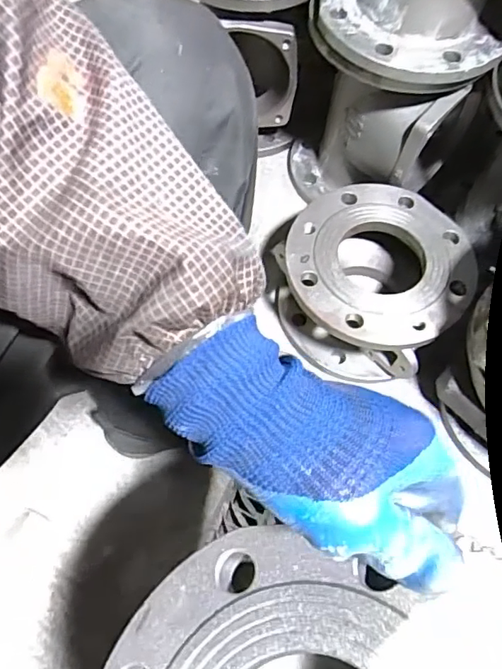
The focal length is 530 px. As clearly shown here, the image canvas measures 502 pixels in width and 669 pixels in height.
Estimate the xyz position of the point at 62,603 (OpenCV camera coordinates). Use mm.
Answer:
(-193, 275, 547)

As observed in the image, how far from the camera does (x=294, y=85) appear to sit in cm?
71.0

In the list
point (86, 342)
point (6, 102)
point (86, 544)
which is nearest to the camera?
point (6, 102)

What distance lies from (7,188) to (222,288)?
0.081 meters

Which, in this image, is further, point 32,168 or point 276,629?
point 276,629

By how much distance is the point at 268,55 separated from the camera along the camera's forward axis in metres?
0.667

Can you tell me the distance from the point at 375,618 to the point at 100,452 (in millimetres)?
465

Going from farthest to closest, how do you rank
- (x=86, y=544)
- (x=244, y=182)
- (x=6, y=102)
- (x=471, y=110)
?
(x=471, y=110), (x=86, y=544), (x=244, y=182), (x=6, y=102)

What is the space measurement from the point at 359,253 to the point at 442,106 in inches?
7.76

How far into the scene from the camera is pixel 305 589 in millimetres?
240

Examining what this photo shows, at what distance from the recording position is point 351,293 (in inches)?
22.69

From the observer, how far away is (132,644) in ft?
0.848

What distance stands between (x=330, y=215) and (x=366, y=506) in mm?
480

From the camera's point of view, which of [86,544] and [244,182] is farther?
[86,544]

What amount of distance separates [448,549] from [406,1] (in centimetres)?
49.9

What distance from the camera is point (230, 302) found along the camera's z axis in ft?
0.636

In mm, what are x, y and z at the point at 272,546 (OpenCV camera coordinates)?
(10, 102, 258)

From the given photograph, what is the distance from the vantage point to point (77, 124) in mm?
196

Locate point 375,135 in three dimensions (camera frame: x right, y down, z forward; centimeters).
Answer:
(15.1, -24.1, 64.7)

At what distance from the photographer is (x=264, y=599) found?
243 mm

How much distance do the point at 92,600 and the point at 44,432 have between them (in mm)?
191

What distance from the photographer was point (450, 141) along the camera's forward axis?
707mm

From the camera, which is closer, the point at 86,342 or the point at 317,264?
the point at 86,342
